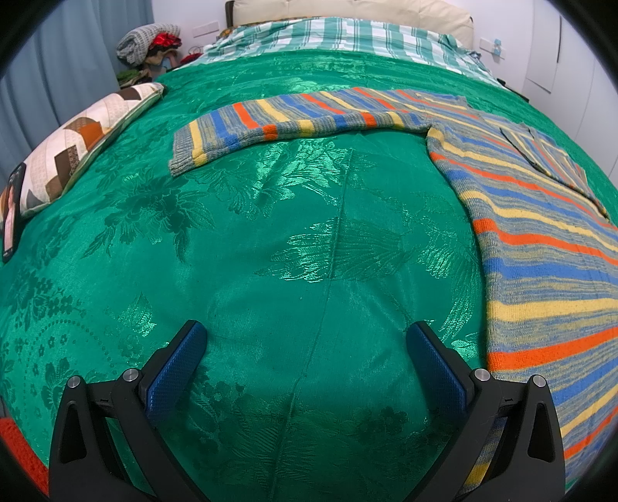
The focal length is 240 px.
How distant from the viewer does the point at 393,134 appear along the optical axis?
0.588 feet

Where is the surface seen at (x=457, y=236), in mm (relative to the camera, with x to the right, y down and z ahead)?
(87, -10, 117)

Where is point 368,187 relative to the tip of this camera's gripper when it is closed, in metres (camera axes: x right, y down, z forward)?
(0.038, -0.075, 0.006)

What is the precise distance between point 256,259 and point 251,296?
1.9 cm

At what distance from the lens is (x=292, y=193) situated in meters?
0.134

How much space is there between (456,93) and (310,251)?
474mm

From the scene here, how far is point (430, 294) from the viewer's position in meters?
0.100

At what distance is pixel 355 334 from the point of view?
92mm

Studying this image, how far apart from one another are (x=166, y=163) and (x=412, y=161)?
200mm

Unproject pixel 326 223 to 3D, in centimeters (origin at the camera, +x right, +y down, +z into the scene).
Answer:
(1.0, -1.6, 12.1)

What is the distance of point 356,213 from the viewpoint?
12.4 cm

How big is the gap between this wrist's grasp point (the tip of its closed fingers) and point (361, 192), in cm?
7.9

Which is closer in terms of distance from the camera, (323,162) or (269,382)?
(269,382)

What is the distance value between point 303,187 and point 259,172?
34mm

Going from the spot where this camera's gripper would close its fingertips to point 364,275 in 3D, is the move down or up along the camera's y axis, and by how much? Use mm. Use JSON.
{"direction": "up", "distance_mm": 25}

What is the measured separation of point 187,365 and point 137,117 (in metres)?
0.415

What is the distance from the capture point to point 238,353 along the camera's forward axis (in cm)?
9.0

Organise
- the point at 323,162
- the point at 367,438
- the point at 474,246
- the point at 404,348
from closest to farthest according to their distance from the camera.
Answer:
1. the point at 367,438
2. the point at 404,348
3. the point at 474,246
4. the point at 323,162

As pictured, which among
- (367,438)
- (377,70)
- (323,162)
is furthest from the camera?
(377,70)

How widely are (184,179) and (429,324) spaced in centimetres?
17.6

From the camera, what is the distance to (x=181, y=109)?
264 millimetres

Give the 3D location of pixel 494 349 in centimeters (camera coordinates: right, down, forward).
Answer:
(8.8, 4.5, 7.9)

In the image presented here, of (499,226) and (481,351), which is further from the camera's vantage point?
(499,226)

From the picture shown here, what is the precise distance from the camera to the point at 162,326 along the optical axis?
95mm

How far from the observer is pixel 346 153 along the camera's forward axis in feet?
0.521

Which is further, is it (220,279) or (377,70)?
(377,70)

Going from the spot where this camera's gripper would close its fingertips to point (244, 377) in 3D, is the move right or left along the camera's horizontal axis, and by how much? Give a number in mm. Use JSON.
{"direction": "left", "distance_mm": 25}
